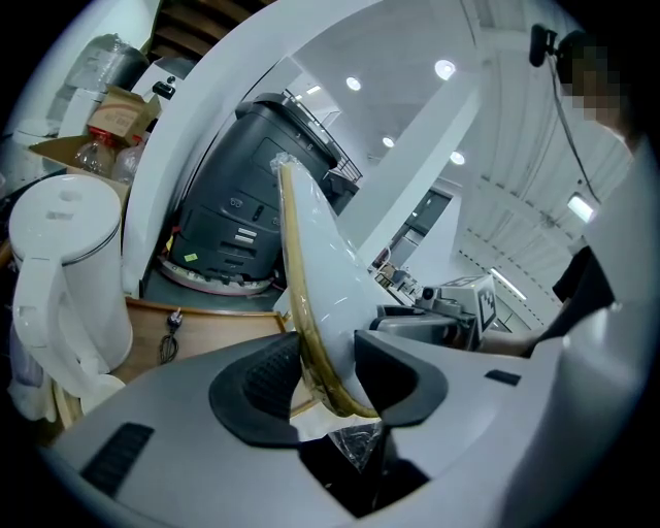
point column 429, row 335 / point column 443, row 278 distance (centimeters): 567.6
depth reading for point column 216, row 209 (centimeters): 57.0
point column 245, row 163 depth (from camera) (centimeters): 53.3
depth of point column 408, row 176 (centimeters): 63.7
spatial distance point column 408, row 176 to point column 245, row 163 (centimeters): 72.6
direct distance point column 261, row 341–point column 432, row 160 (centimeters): 94.5
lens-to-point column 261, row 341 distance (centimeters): 7.7
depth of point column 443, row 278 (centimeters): 439.8
